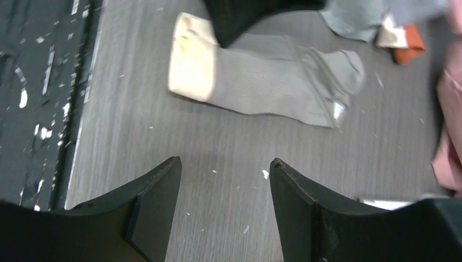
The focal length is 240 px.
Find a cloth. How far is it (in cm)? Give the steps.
Pixel: (267, 76)
Edges: (256, 113), (273, 36)
Size in the image = √((273 - 256)² + (113 - 36)²) = 79 px
Real size ≈ 9.5 cm
Depth = focal length · real size / size in the image = 240 · 9.5 / 79 = 28.9 cm
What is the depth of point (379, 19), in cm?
30.5
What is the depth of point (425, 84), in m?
0.402
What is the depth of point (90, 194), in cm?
20.1
